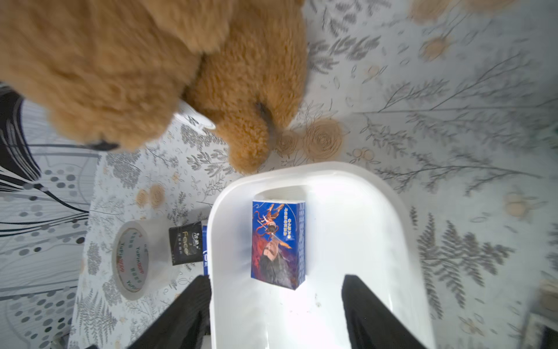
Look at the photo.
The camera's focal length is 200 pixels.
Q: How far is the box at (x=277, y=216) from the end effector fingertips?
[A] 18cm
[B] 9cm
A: [B]
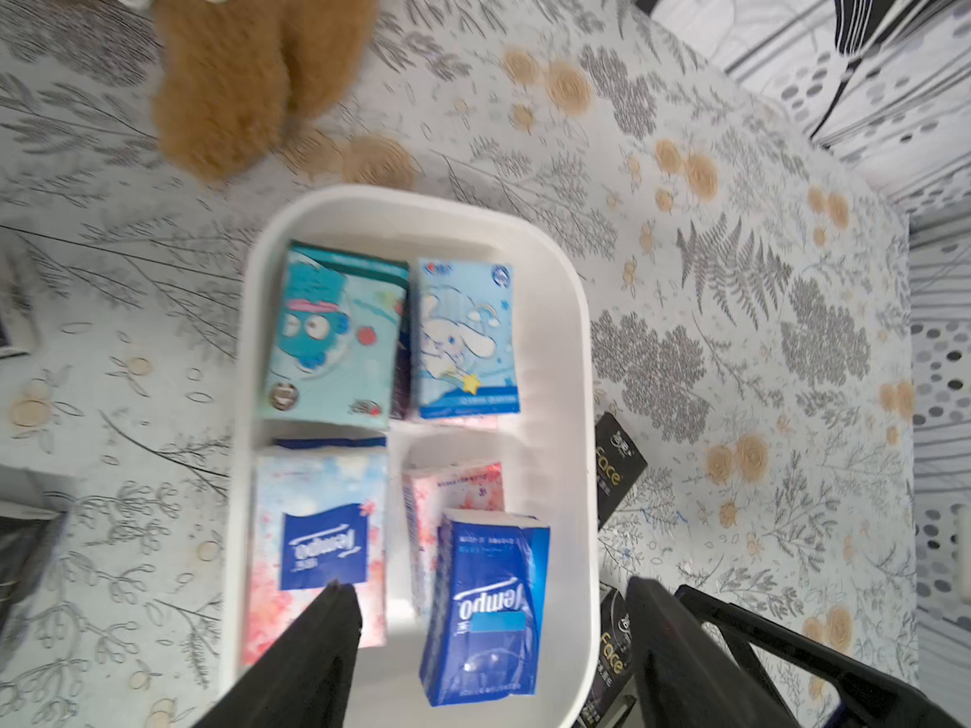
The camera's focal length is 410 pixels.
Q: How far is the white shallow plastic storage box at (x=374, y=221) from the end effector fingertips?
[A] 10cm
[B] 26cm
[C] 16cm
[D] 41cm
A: [C]
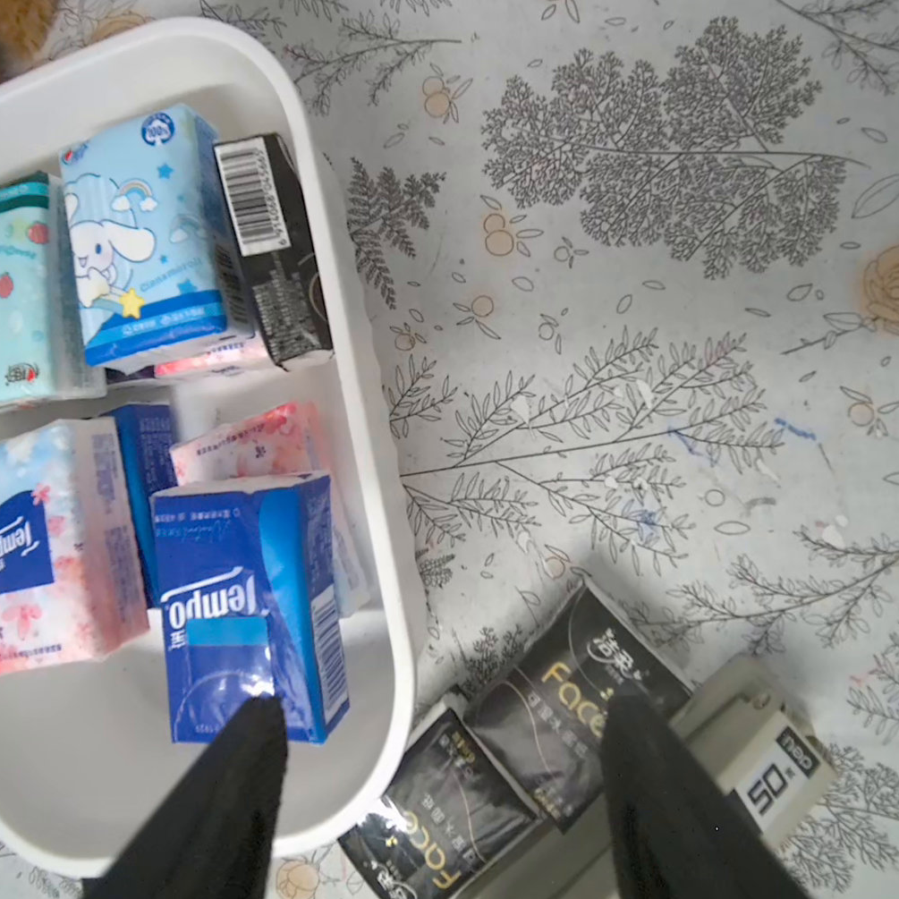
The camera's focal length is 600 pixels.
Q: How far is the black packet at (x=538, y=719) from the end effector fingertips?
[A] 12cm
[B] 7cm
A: [A]
